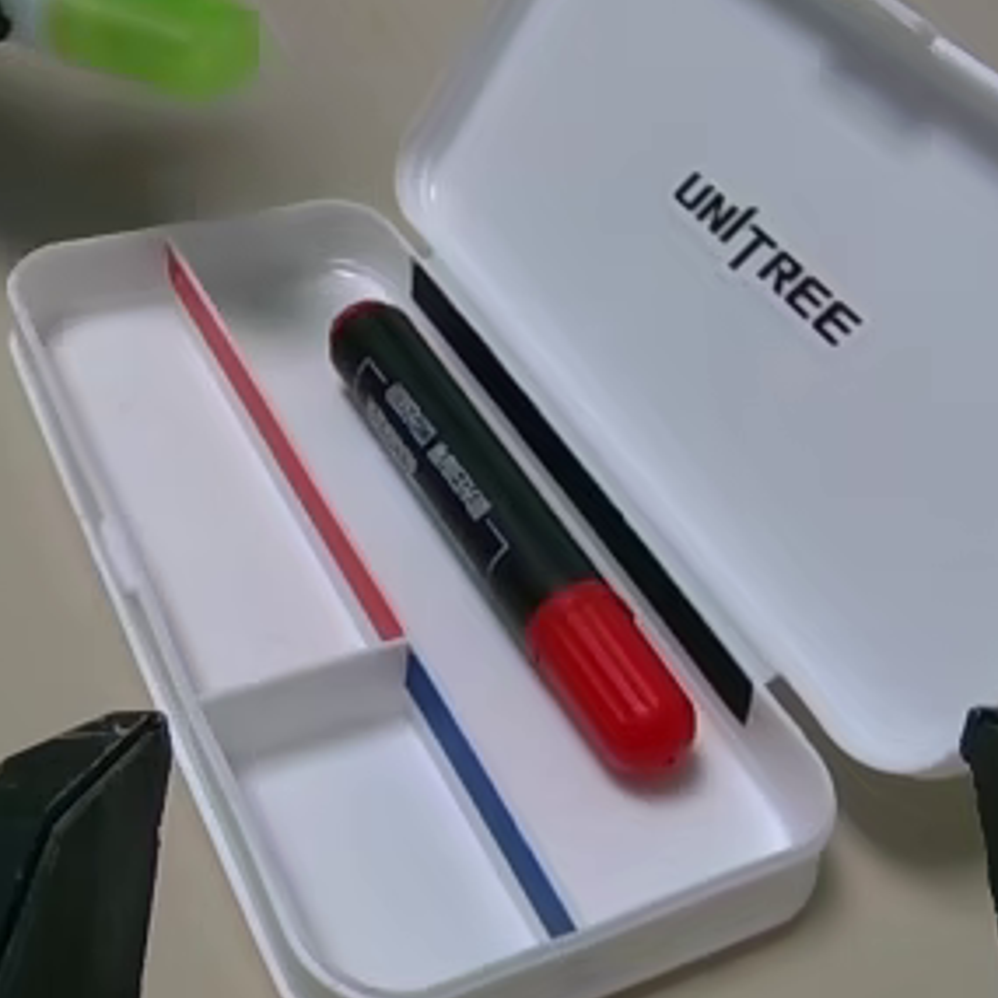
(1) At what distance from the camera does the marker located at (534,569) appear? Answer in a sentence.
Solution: The range from the camera to the marker located at (534,569) is 9.2 in.
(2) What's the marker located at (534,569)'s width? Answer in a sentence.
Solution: In reality, the marker located at (534,569) is 0.7 in wide.
